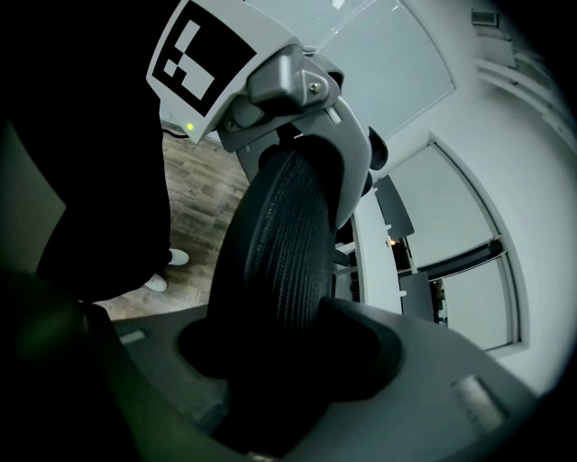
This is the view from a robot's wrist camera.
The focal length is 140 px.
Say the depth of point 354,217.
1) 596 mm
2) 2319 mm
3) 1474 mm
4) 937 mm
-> 4)
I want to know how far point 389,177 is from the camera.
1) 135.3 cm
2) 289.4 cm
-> 1)
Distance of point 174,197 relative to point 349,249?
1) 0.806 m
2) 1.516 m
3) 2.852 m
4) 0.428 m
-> 2)
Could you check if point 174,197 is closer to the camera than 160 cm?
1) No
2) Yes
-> 2)
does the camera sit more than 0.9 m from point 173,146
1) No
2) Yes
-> 2)
